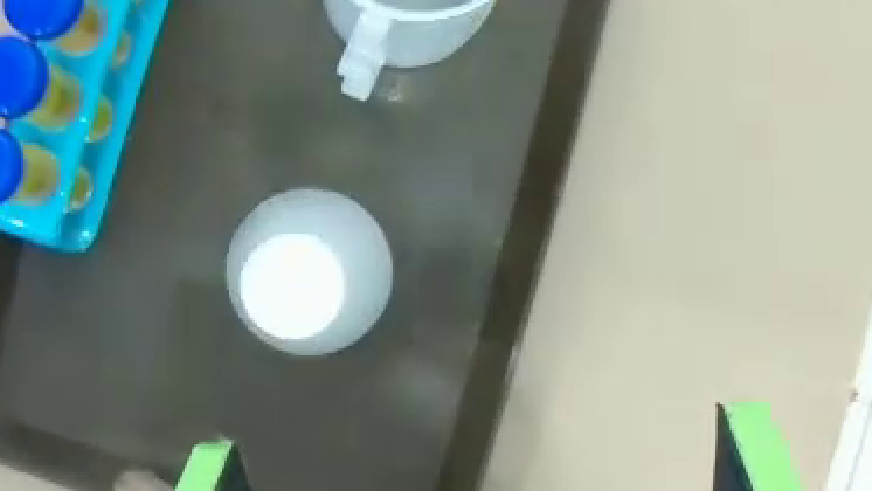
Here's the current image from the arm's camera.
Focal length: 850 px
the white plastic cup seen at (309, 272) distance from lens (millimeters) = 300
